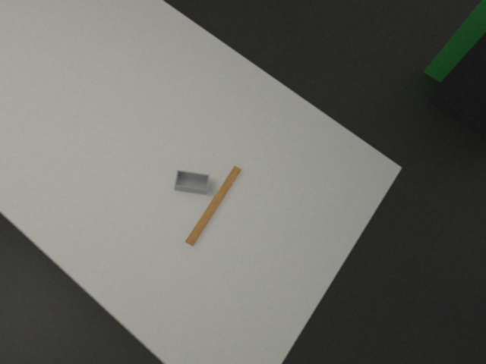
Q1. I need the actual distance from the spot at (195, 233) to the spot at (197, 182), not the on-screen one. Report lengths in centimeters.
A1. 16.2 centimeters.

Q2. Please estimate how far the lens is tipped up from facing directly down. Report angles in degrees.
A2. 34 deg.

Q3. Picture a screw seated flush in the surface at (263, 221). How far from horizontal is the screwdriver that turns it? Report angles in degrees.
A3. 90 deg.

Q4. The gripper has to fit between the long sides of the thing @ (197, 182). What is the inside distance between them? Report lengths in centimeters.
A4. 4.6 centimeters.

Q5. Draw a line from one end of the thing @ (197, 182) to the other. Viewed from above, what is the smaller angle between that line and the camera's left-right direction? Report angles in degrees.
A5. 3 deg.

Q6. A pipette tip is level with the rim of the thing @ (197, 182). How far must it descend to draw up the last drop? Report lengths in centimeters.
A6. 2.2 centimeters.

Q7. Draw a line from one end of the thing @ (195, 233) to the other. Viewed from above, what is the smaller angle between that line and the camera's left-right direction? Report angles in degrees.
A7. 63 deg.

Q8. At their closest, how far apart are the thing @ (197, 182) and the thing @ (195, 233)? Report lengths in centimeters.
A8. 2.2 centimeters.

